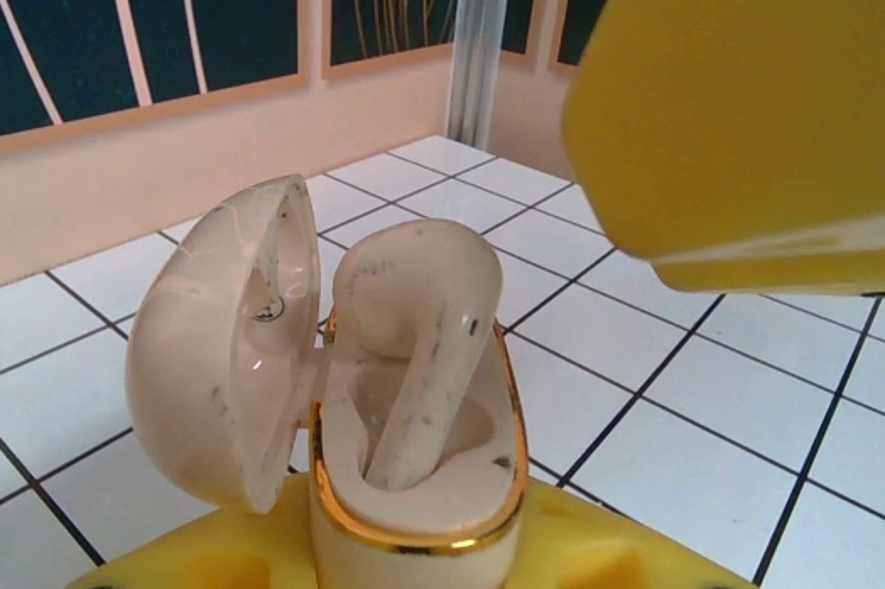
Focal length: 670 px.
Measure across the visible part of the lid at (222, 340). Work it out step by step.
Physical span ≈ 3.6 cm
Edge pixels: (215, 501), (229, 199)
Span in the image = √((229 - 215)² + (501 - 199)²) = 302 px
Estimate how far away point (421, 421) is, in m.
0.070
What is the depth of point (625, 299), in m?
0.536
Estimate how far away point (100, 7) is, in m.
0.476
